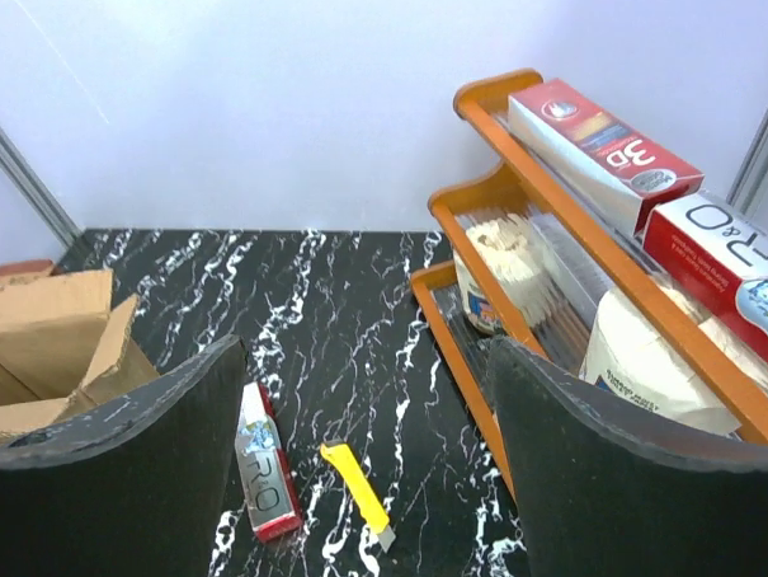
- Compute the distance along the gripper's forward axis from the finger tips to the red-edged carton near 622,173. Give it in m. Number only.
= 0.236
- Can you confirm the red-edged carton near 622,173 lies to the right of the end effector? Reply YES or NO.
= YES
